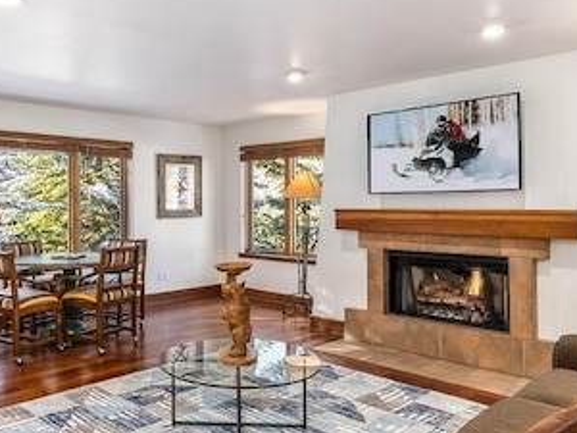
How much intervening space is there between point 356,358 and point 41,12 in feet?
11.2

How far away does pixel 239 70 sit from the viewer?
169 inches

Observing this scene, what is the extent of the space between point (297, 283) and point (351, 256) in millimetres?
1571

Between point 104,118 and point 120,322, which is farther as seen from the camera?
point 104,118

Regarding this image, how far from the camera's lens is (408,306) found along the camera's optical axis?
5.07m

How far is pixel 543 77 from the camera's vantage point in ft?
14.2

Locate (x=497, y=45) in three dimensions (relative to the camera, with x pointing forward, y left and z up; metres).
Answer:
(3.91, -1.33, 1.13)

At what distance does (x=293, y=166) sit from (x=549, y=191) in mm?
3084

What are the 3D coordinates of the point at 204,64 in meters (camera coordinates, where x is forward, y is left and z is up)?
(4.08, 0.64, 1.13)

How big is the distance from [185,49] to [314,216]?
11.2 feet

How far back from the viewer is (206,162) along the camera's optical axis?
7.31 m

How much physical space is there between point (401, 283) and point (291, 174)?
2252mm

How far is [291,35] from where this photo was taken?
3.49 meters

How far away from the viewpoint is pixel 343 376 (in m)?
4.08

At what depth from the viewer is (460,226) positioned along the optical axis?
4569 millimetres

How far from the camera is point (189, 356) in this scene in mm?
3289

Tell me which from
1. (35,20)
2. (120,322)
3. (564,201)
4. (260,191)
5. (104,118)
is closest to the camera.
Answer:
(35,20)

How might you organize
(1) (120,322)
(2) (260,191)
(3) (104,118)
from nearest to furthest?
(1) (120,322) → (3) (104,118) → (2) (260,191)

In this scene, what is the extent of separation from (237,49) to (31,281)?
2720 millimetres

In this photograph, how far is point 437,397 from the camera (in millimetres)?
3757

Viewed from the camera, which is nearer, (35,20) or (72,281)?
(35,20)

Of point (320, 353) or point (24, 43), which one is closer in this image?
point (24, 43)

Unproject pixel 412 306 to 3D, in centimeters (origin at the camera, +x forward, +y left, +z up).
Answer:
(505, -103, -78)
